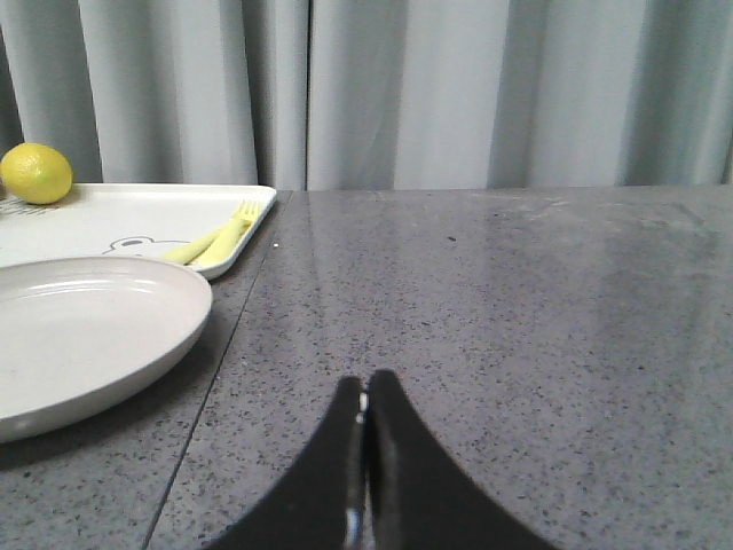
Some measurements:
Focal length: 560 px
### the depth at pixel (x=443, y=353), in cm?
about 33.4 centimeters

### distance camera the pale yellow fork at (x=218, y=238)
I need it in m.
about 0.487 meters

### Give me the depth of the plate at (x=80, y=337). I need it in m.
about 0.348 meters

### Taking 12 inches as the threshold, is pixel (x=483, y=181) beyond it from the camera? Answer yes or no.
yes

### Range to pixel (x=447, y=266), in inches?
about 18.3 inches

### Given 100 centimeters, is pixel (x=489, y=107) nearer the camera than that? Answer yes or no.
yes

